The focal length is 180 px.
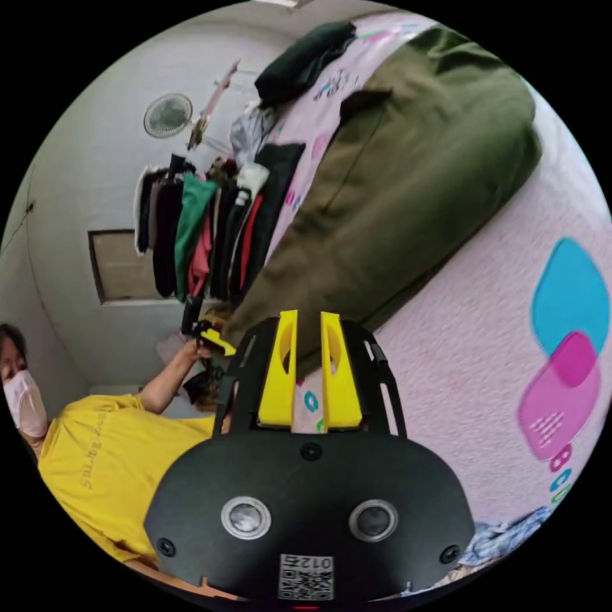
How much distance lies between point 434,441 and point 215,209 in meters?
0.741

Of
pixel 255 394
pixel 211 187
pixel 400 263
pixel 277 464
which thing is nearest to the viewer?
pixel 277 464

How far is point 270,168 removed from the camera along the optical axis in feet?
1.589

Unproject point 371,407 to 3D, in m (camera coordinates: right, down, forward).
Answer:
(0.026, 0.038, 0.063)

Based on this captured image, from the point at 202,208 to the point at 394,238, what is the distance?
540 mm

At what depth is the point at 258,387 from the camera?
0.229ft

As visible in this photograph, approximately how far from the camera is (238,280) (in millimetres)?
700

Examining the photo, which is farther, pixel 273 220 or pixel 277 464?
pixel 273 220

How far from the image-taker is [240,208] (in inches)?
20.01

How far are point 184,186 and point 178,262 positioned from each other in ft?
0.862

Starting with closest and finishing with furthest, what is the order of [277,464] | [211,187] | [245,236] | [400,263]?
1. [277,464]
2. [400,263]
3. [211,187]
4. [245,236]

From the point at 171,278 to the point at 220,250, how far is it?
22.5 cm

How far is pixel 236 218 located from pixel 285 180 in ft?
0.670

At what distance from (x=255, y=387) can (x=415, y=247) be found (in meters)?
0.206

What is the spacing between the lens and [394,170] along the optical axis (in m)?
0.175

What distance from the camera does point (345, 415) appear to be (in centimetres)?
6.0

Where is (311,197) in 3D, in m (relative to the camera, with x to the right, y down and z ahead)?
(0.009, -0.208, 0.289)

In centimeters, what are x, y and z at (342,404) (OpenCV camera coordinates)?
(1.4, 3.7, 6.4)

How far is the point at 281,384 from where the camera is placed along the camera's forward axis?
0.072m

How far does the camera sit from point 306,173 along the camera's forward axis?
0.405 meters

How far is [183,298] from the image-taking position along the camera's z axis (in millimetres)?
633

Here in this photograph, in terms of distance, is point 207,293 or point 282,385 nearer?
point 282,385

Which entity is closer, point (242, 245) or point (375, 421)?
point (375, 421)
